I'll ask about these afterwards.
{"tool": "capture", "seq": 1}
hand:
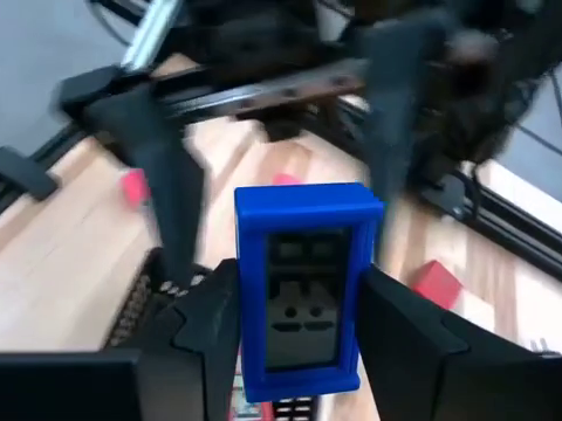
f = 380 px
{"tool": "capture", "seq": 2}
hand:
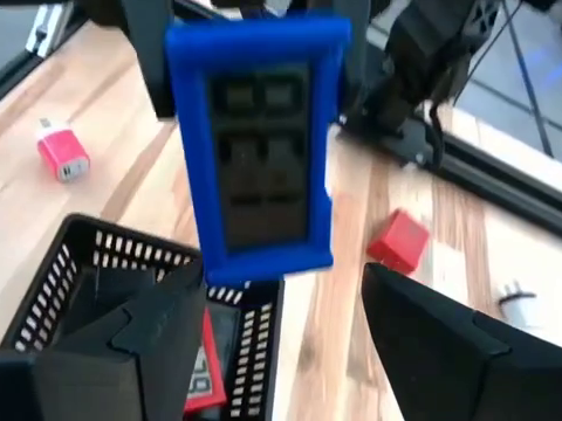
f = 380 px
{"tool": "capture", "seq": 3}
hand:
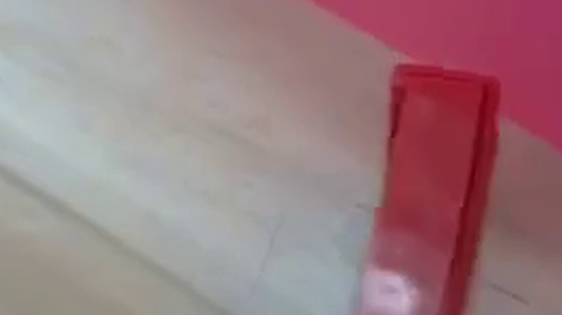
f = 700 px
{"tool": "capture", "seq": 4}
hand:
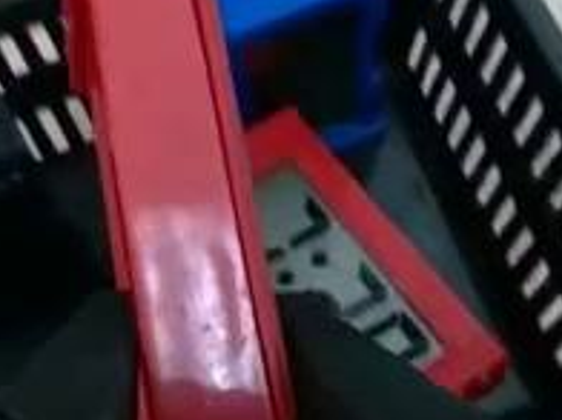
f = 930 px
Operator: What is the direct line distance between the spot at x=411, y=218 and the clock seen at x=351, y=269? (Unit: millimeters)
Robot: About 37 millimetres
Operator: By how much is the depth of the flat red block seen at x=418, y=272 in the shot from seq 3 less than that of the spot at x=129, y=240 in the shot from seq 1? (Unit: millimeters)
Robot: 232 millimetres
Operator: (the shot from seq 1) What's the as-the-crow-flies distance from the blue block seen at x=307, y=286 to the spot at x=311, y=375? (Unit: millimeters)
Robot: About 29 millimetres
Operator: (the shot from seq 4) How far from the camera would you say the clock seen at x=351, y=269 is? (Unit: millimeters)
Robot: About 171 millimetres
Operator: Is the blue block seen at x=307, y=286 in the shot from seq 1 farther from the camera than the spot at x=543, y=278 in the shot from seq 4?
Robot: Nope
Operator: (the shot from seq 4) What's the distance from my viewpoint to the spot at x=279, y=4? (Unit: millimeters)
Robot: About 159 millimetres
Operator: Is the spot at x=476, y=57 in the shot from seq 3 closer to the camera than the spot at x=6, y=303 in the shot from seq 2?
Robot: Yep
